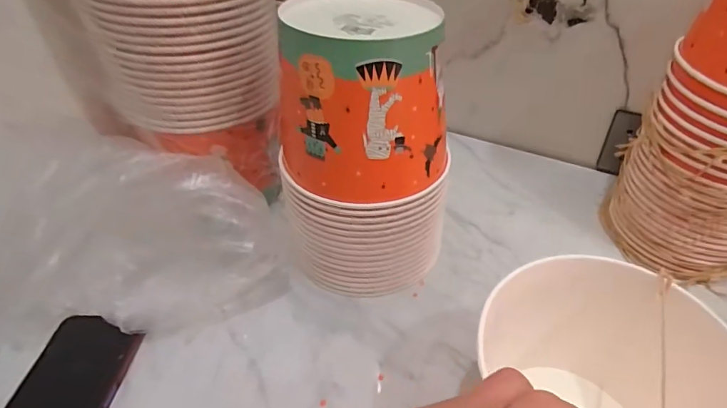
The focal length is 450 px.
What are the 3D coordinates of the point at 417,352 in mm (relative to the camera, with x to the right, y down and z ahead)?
(51, 138, 409)

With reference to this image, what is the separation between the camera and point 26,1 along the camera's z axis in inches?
17.14

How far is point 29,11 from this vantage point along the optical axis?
0.439 m

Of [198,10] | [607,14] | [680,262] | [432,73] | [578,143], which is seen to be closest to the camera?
[432,73]

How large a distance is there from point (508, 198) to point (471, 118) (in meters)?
0.144

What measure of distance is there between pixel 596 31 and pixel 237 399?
55.1cm

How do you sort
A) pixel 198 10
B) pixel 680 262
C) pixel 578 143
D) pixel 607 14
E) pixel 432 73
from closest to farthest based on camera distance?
pixel 432 73 → pixel 198 10 → pixel 680 262 → pixel 607 14 → pixel 578 143

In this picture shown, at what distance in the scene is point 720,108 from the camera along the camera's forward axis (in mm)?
360

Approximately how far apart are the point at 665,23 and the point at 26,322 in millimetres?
703

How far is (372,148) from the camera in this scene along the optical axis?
35.6 centimetres

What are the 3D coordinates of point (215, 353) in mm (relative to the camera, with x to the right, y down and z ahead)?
(-131, 135, 419)

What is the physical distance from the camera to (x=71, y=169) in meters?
0.395

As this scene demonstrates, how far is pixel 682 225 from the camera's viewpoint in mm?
421

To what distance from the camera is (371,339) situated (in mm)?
419

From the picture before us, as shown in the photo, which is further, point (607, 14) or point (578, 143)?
point (578, 143)

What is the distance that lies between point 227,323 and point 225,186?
13.1cm

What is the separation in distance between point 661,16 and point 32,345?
71.3cm

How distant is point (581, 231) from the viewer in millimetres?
504

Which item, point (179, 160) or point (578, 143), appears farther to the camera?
point (578, 143)

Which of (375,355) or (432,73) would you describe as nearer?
(432,73)

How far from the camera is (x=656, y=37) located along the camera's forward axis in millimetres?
491

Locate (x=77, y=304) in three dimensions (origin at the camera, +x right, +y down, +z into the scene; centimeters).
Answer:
(-26.8, 9.7, 46.0)

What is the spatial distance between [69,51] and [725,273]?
67.9 cm
